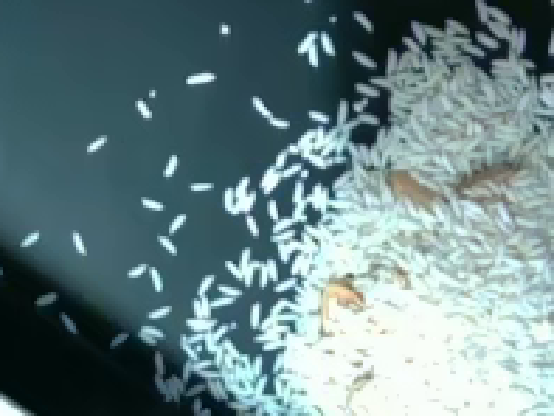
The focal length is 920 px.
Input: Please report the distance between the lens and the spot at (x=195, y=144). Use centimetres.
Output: Maybe 24.4 centimetres.
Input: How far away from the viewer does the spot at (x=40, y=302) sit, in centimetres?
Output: The spot at (x=40, y=302) sits about 24.8 centimetres away.
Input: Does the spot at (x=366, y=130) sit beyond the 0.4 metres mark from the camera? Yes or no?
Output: no
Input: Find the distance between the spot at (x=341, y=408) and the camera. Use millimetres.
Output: Approximately 248 millimetres.
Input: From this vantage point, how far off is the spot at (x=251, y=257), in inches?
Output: About 9.7 inches.
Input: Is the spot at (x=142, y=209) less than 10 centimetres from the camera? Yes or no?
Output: no
